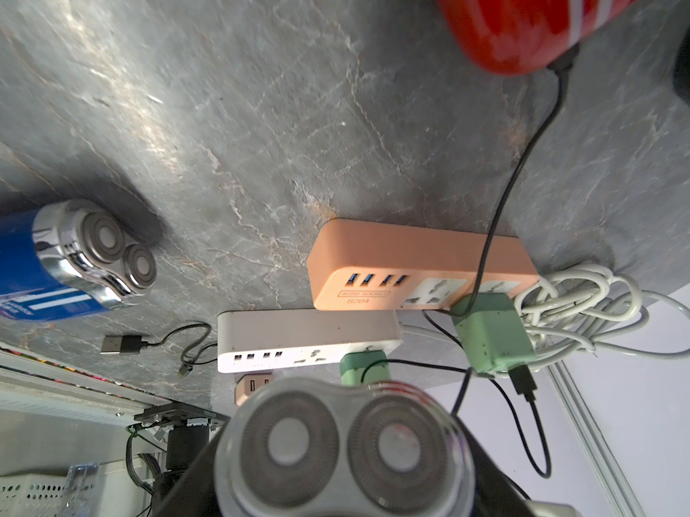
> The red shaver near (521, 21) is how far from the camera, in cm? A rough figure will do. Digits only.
8
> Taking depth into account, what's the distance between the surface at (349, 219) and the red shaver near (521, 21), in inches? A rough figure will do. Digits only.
4
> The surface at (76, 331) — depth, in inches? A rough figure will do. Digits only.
9
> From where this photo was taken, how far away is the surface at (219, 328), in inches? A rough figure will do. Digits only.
9
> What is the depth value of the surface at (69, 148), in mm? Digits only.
112
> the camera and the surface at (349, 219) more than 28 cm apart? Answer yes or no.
no
